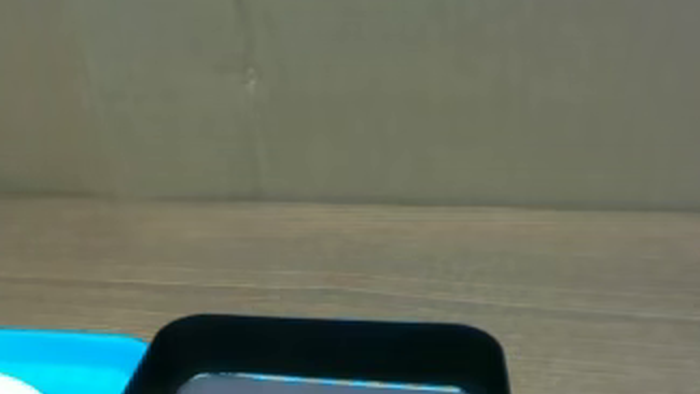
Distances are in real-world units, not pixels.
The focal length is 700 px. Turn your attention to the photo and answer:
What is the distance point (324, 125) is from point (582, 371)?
29.9 centimetres

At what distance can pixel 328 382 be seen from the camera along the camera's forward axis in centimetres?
38.9

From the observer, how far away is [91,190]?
670 mm

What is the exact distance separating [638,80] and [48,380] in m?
0.468

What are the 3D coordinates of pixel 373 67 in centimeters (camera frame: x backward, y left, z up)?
(-57.9, -1.7, 10.4)

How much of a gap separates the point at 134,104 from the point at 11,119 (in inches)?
5.28

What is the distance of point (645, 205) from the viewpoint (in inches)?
23.46

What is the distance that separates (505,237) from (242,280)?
0.207 metres

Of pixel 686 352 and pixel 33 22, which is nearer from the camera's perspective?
pixel 686 352

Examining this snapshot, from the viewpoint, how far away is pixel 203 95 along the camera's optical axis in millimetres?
610

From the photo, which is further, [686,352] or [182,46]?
[182,46]

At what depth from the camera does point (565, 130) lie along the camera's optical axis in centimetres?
57.8

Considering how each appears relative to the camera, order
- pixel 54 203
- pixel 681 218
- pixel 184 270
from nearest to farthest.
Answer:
1. pixel 184 270
2. pixel 681 218
3. pixel 54 203

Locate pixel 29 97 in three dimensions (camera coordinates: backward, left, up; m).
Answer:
(-0.636, 0.304, 0.094)

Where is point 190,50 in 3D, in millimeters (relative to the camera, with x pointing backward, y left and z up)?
(-594, 138, 125)

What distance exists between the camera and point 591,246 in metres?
0.544

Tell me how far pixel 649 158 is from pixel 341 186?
248 mm

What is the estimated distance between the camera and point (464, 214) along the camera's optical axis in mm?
603

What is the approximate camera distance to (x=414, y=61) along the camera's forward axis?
57.2 cm

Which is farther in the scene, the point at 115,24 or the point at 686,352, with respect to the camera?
the point at 115,24

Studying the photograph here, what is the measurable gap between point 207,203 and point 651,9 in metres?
0.390

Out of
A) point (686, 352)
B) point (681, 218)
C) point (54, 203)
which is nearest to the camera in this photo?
point (686, 352)

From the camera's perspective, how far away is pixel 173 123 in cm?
62.6
